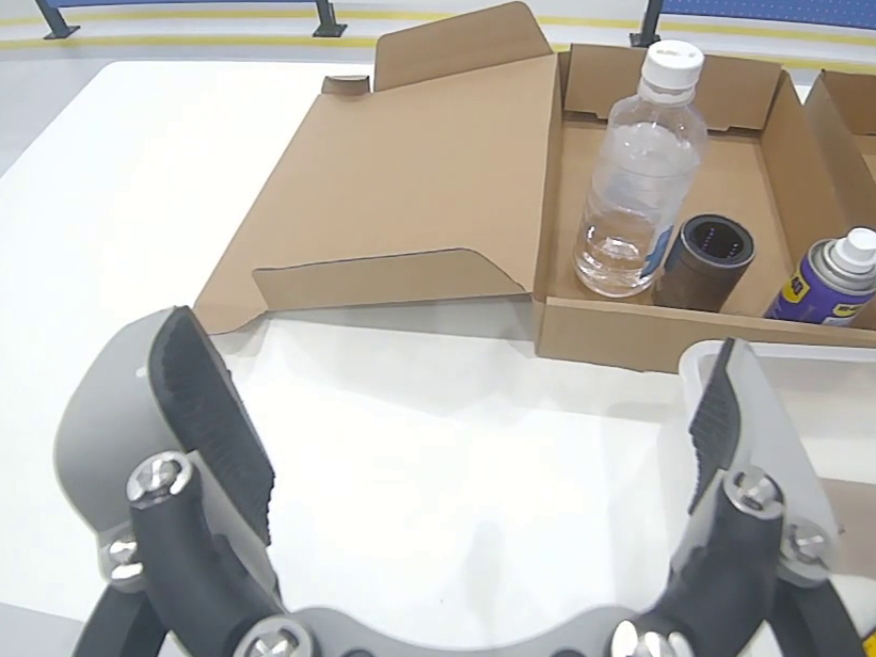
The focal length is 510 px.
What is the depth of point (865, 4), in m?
2.033
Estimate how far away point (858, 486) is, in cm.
31.1
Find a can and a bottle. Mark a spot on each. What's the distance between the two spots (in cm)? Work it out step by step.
Can: at (821, 293), depth ≈ 29.6 cm
Bottle: at (655, 138), depth ≈ 29.2 cm
Difference in the image plane ≈ 13.4 cm
Depth difference = 29.6 − 29.2 = 0.4 cm
Distance = √(difference in the image plane² + depth difference²) = √(13.4² + 0.4²) = 13.4 cm
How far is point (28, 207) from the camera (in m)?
0.488
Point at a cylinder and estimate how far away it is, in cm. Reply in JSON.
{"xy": [712, 251], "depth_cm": 36.0}
